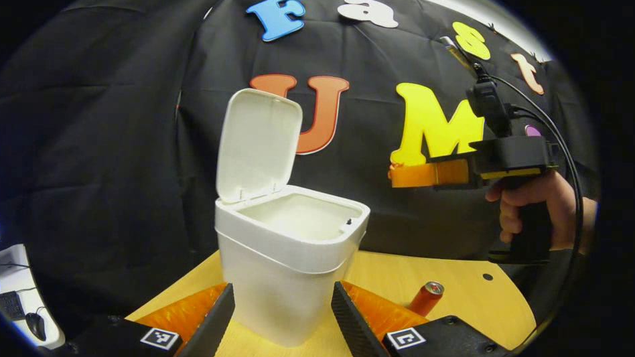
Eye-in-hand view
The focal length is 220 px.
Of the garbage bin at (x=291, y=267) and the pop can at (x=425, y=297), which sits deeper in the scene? The pop can.
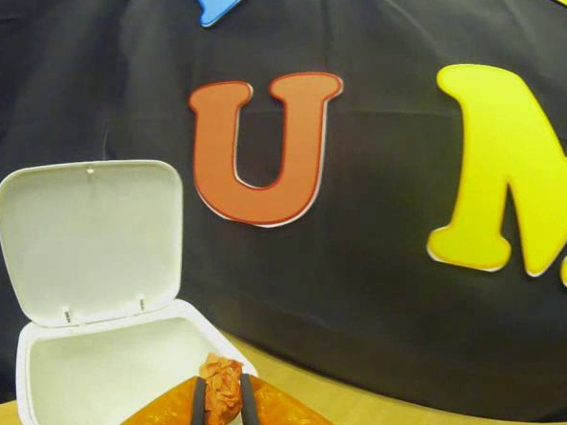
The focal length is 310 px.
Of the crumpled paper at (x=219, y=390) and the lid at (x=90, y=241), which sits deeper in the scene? The lid.
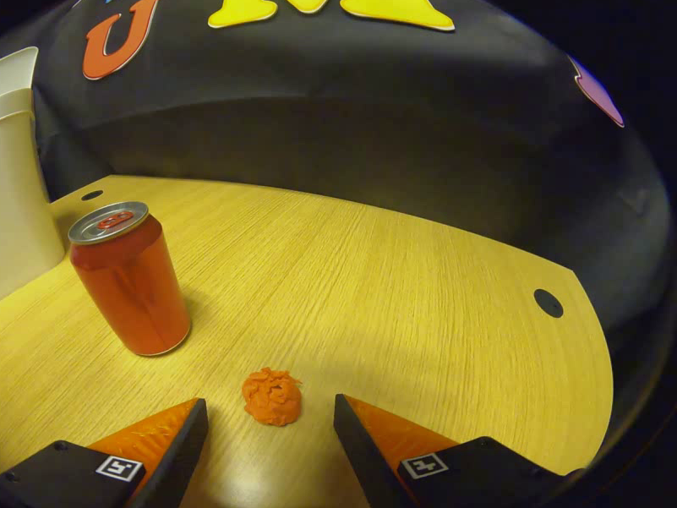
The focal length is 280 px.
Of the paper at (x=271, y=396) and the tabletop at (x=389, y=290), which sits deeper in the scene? The tabletop.
